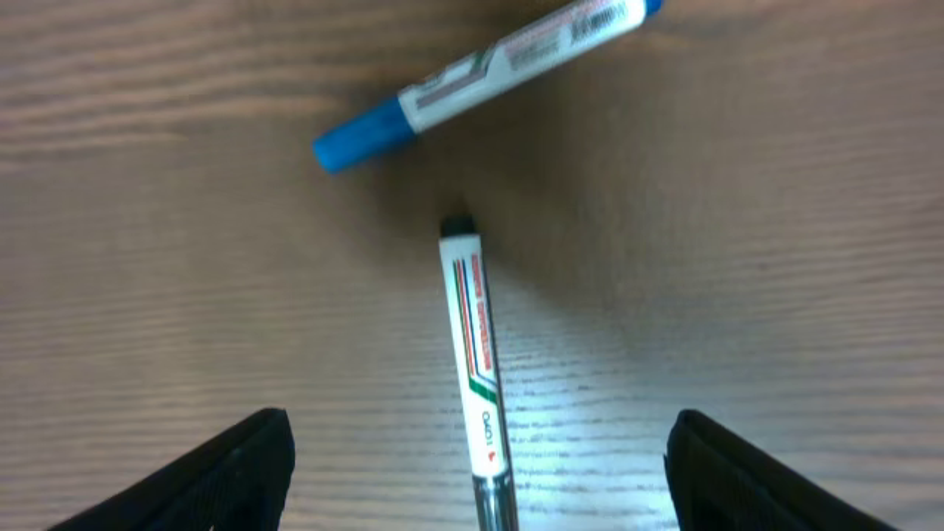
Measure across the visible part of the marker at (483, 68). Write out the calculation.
True size ≈ 1.7 cm
Edge pixels: (476, 54), (497, 94)
Apparent size = √((497 − 476)² + (94 − 54)²) = 45 px
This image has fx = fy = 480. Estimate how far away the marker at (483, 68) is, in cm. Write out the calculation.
Distance from the camera = focal length × true size / apparent size = 480 × 1.7 / 45 = 18.1 cm
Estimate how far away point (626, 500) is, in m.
0.20
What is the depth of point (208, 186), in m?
0.21
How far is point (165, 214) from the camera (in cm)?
21.2
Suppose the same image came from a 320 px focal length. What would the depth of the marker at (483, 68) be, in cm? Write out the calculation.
Distance from the camera = focal length × true size / apparent size = 320 × 1.7 / 45 = 12.1 cm
